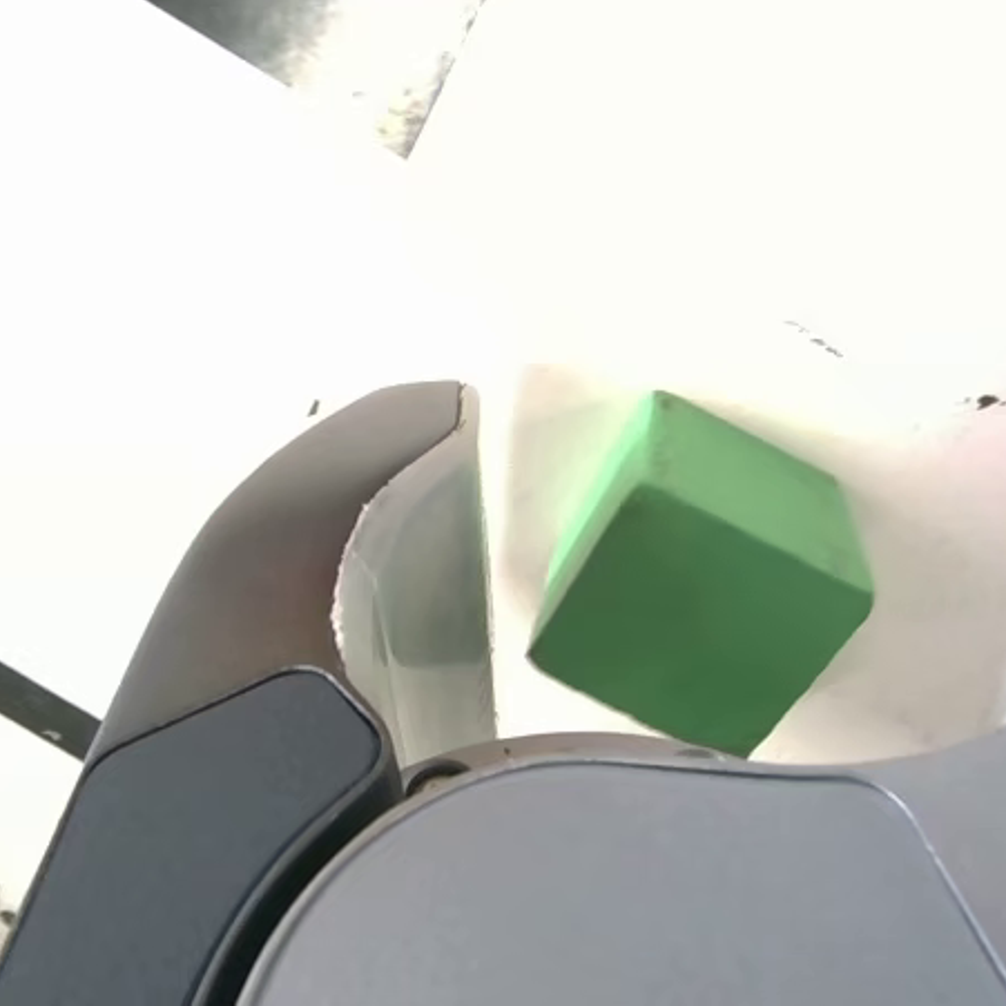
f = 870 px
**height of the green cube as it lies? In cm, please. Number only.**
4.3

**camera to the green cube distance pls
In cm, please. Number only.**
12.6

